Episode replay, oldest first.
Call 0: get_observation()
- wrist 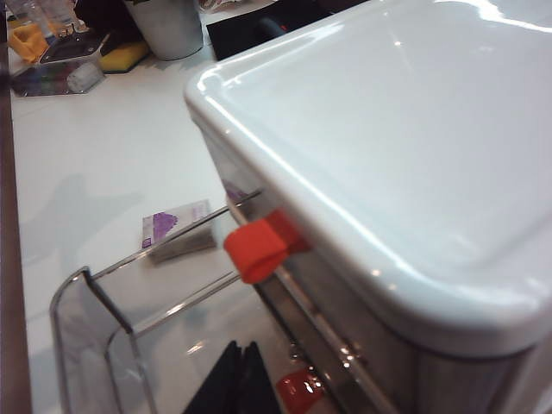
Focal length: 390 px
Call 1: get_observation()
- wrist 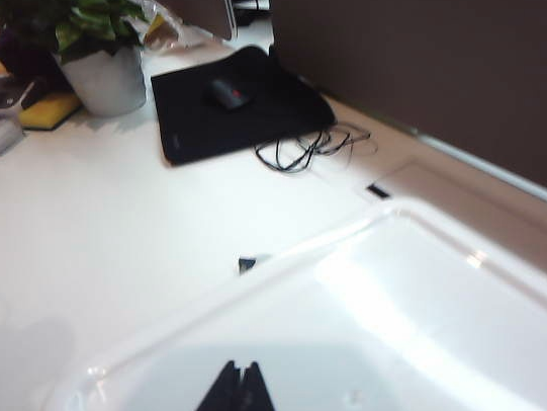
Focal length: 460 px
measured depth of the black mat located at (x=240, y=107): 80.7 cm
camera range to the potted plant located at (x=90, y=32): 74.7 cm
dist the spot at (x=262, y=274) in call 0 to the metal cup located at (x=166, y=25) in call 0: 84.2 cm
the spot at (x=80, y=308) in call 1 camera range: 52.1 cm
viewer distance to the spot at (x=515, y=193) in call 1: 55.8 cm
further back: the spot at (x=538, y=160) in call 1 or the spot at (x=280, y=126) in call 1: the spot at (x=280, y=126) in call 1
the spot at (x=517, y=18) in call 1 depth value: 45.1 cm
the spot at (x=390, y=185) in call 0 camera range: 8.5 cm
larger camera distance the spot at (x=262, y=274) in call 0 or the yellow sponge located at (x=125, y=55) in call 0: the yellow sponge located at (x=125, y=55) in call 0
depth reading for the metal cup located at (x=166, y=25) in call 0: 81.9 cm
